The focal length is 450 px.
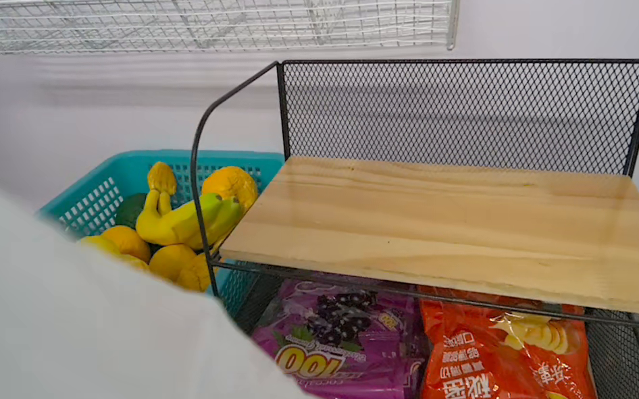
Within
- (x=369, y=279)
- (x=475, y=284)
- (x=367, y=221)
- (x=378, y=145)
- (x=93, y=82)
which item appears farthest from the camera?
(x=93, y=82)

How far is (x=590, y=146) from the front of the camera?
0.364m

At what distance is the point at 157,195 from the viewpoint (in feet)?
1.963

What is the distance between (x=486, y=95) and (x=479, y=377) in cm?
20.6

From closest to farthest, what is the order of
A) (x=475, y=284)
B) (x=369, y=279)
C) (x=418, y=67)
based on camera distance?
(x=475, y=284) < (x=369, y=279) < (x=418, y=67)

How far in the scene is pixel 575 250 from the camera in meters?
0.283

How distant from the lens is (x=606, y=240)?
0.290 metres

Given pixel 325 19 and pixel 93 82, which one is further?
pixel 93 82

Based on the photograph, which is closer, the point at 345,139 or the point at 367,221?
the point at 367,221

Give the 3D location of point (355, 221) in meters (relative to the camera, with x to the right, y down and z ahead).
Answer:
(0.027, 0.016, 0.332)

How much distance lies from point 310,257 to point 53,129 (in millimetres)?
549

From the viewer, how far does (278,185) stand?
1.281ft

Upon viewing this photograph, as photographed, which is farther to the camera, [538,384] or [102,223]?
[102,223]

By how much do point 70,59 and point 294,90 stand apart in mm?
375

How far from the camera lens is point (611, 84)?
34.3 cm

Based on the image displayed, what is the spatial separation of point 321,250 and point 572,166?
0.735ft

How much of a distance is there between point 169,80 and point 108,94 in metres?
0.098

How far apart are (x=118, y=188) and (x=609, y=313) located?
58.2 centimetres

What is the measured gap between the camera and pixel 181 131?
624mm

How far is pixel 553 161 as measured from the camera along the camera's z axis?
1.232 feet

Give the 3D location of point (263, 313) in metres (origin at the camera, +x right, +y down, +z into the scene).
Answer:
(-0.049, 0.095, 0.396)

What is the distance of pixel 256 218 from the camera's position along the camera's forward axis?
13.70 inches

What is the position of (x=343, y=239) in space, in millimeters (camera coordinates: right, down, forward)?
(17, 26, 315)
